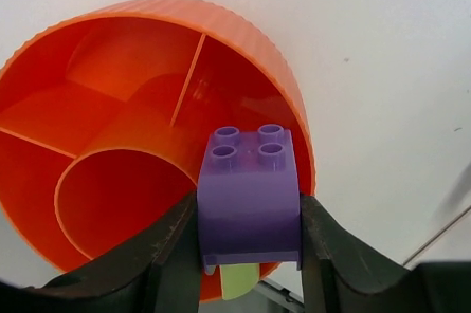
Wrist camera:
If the orange bowl @ (104, 110) were knocked straight sideways toward the farther of the photo's left and right edges, which edge would it head for, left or right?
Answer:
Right
If the camera pans steadily, which direction, right or left, keeps the orange bowl @ (104, 110) in view the longest?
Answer:
Left
